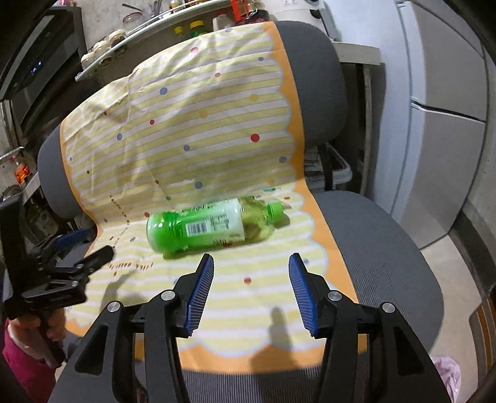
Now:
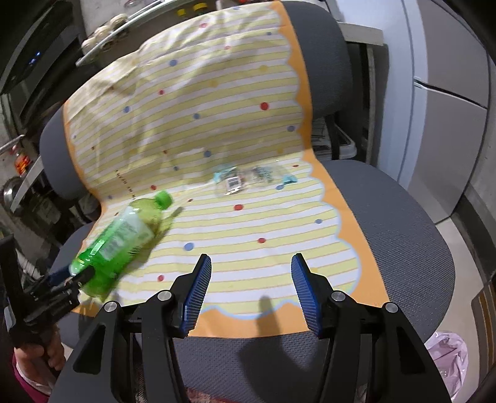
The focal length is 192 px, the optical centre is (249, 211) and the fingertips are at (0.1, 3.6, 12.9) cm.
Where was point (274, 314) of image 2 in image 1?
[257, 353]
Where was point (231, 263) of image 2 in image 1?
[219, 301]
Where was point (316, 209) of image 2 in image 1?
[304, 247]
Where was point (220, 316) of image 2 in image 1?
[205, 352]
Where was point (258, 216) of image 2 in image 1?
[246, 254]
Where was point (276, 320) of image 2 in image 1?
[259, 359]
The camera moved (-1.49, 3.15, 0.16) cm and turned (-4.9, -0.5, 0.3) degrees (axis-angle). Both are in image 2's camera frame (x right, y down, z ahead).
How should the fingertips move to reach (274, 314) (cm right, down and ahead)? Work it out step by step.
In image 1: (257, 353)
Lens distortion: too large to triangulate
Depth by eye ~ 17.0 cm
Right of the camera ~ 2.5 cm
Down from the camera ~ 10.3 cm
From the fingertips = (right, down, depth) - fingertips = (2.5, 10.3, 17.0) - (0.1, 3.6, 12.9) = (2.4, 6.7, 4.1) cm
Between the fingers? no
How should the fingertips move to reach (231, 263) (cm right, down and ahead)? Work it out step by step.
In image 1: (219, 301)
Lens distortion: too large to triangulate
Depth by eye ~ 22.7 cm
Right of the camera ~ -2.2 cm
Down from the camera ~ 6.3 cm
From the fingertips = (right, down, depth) - fingertips = (-2.2, 6.3, 22.7) - (0.1, 3.6, 12.9) = (-2.3, 2.7, 9.8) cm
Between the fingers? no
